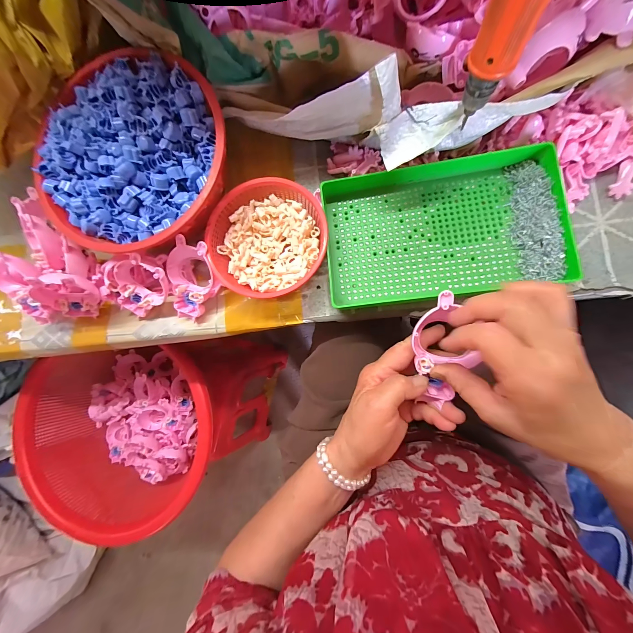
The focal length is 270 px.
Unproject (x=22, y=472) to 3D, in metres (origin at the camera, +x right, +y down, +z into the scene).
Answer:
(-0.610, 0.324, 0.555)

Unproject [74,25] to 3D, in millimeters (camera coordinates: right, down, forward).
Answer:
(-256, -308, 283)

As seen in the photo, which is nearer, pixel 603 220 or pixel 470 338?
pixel 470 338

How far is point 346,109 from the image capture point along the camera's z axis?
261mm

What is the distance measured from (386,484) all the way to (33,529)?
1.252 metres

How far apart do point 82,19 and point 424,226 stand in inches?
17.07

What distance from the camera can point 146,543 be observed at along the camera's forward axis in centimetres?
100.5

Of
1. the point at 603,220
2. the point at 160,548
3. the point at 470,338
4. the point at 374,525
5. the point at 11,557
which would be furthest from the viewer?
the point at 160,548

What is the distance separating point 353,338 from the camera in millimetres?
352

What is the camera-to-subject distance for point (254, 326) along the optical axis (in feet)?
1.109

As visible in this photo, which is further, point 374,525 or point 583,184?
point 583,184

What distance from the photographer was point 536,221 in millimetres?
282

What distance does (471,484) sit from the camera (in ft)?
0.938

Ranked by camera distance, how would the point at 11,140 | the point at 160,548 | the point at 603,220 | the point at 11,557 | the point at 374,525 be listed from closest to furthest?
the point at 374,525
the point at 603,220
the point at 11,140
the point at 11,557
the point at 160,548

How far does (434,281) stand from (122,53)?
43.0 centimetres

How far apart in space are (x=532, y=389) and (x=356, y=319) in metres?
0.185

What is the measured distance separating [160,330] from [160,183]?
0.595 ft

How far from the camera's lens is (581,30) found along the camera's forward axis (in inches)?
9.06

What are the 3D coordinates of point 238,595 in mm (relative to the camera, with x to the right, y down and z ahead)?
(-70, 250, 240)

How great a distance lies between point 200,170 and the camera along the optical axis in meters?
0.300

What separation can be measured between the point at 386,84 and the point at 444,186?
0.448 feet

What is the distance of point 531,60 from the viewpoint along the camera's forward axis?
246 mm

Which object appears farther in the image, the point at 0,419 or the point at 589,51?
the point at 0,419
